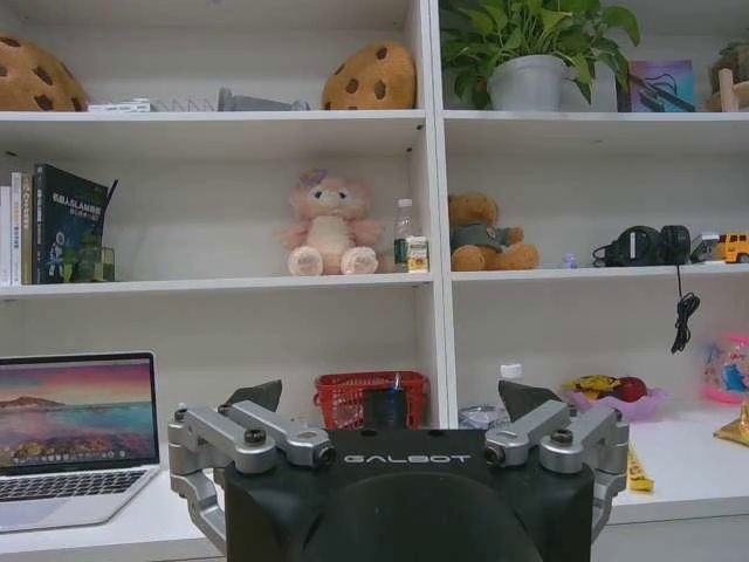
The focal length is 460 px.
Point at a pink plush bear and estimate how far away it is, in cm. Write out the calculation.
Position in the image: (331, 240)
Edges: (297, 222), (378, 222)
Span in pixels = 378 - 297 = 81 px
True span ≈ 18.8 cm
Depth = focal length * true span / span in pixels = 460 * 18.8 / 81 = 106.8 cm
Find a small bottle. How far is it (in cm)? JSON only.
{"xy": [404, 223], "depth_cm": 105.0}
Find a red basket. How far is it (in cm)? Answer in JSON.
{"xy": [339, 397], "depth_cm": 97.4}
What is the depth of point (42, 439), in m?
0.787
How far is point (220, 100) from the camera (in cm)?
97.1
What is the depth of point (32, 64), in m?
0.975
